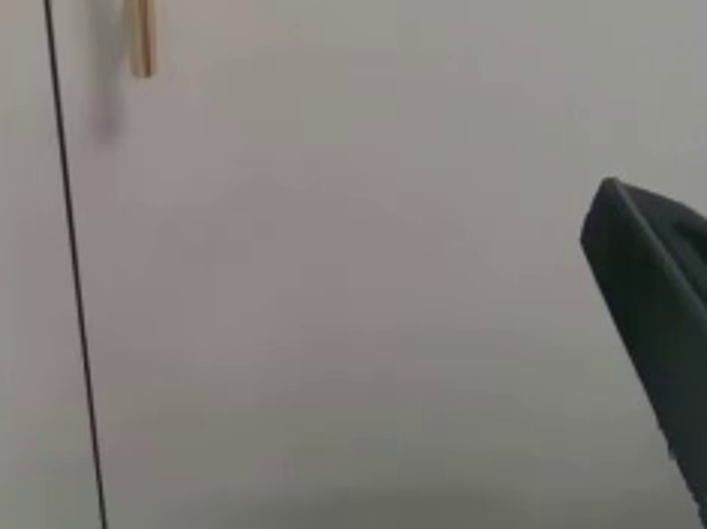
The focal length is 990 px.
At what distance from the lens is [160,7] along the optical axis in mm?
403

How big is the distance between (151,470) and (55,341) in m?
0.12

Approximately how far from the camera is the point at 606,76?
46.7 centimetres

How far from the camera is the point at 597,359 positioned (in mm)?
575

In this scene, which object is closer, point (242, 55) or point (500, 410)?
point (242, 55)

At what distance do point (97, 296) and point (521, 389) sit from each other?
24.7 centimetres

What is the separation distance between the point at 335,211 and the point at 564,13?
0.441 feet

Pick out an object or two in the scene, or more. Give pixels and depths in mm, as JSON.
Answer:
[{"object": "cabinet doors", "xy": [398, 314], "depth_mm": 531}]

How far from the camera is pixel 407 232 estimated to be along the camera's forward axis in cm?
50.0

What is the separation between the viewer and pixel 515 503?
645 mm

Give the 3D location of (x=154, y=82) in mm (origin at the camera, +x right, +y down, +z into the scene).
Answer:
(-88, -81, 424)

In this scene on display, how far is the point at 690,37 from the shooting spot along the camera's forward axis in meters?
0.46

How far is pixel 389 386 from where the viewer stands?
0.56 meters

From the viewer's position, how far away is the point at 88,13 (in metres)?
0.40

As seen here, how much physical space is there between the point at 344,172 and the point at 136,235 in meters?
0.10

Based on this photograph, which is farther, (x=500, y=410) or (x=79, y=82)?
(x=500, y=410)

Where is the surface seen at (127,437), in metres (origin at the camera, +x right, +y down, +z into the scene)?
(-0.131, 0.100, 0.553)
